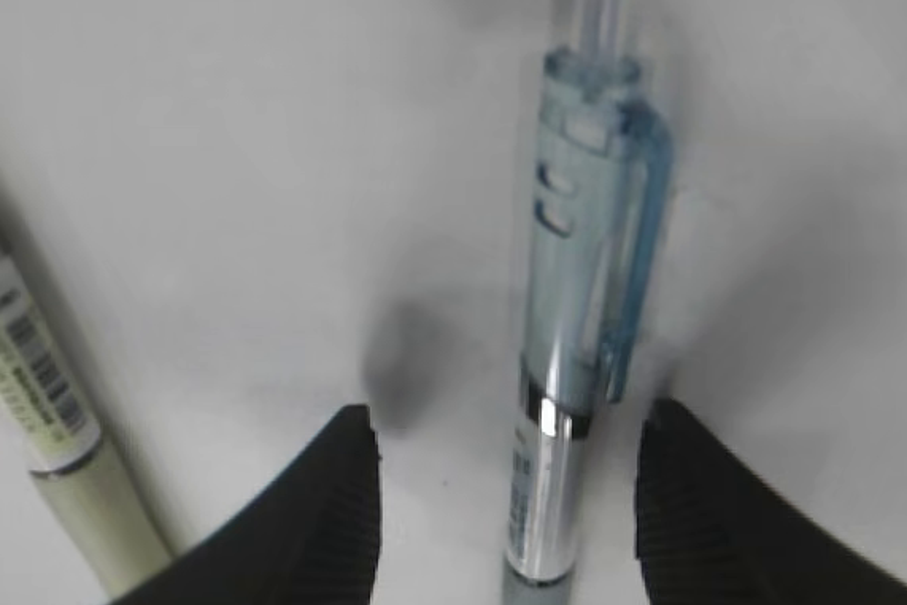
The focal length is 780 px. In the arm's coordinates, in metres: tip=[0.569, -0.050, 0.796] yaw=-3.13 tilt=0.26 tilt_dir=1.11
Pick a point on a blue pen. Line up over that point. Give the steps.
Blue pen: pixel (571, 420)
Spot straight below the gripper: (503, 425)
Error right in the picture ≈ 0.010 m
Error up in the picture ≈ 0.009 m
Picture right, in the arm's axes = (cos(yaw), sin(yaw)) = (cos(-3.13), sin(-3.13)) = (-1.000, -0.012)
Picture up, in the arm's axes = (-sin(yaw), cos(yaw)) = (0.012, -1.000)
Move = error right × picture right + error up × picture up = 0.010 × (-1.000, -0.012) + 0.009 × (0.012, -1.000) = (-0.010, -0.009) m
Target = tip + move = (0.569, -0.050) + (-0.010, -0.009) = (0.559, -0.059) m
Distance to move = √((-0.010)² + (-0.009)²) = 0.013 m
Lined up already (within 0.02 m)? 0.013 < 0.02, so yes
